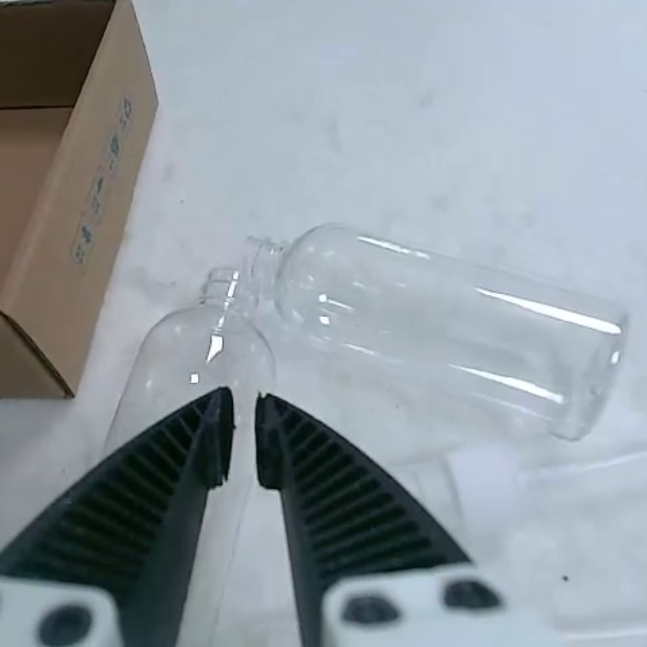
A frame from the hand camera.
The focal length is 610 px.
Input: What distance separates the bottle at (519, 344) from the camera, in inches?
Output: About 8.6 inches from the camera.
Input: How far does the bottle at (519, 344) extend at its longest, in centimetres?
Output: Maybe 13.9 centimetres.
